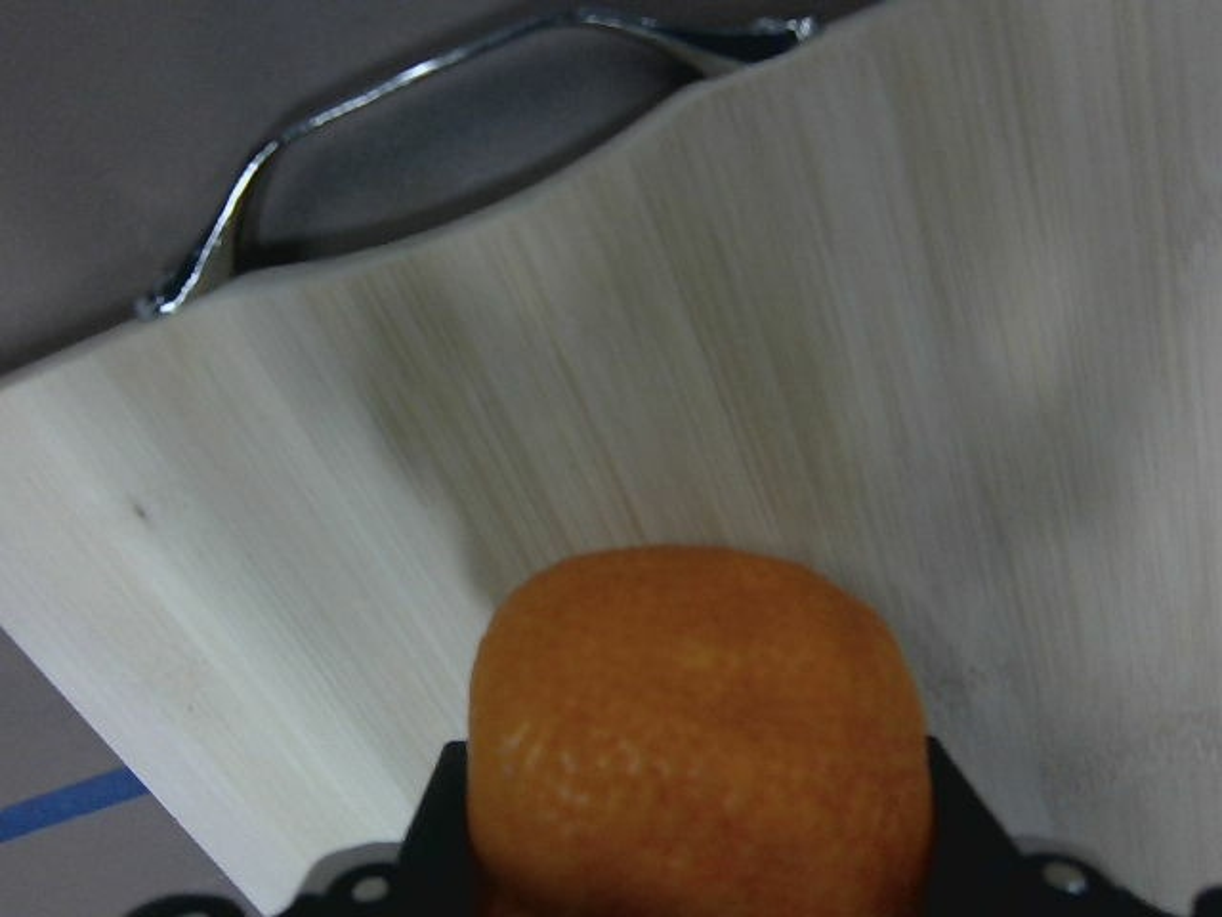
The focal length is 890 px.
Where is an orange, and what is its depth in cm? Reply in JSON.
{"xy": [697, 721], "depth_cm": 11.4}
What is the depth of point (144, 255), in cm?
15.0
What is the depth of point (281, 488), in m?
0.16
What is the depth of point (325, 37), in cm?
13.4
